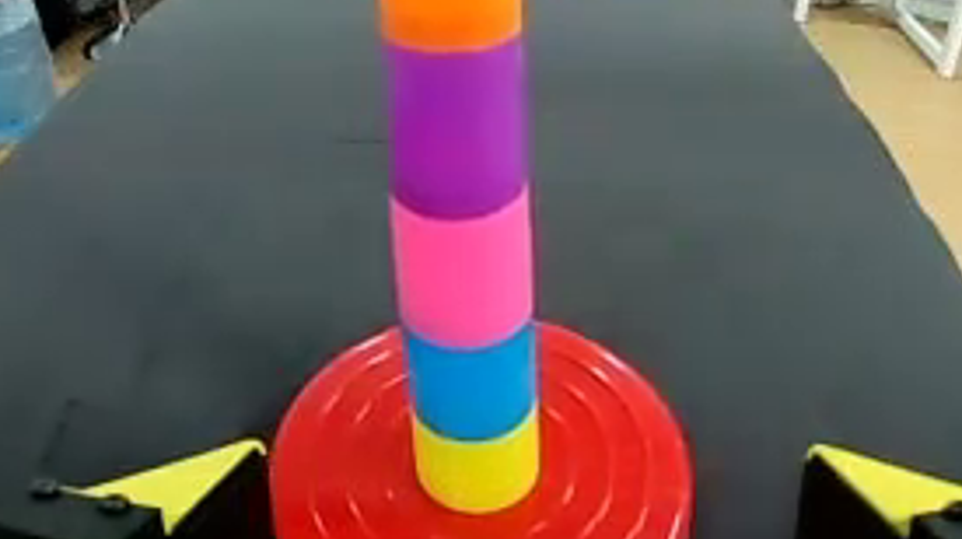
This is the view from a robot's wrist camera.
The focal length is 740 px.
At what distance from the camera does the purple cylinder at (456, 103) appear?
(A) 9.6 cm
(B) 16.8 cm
B
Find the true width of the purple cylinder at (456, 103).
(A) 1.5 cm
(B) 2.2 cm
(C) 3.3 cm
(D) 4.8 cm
C
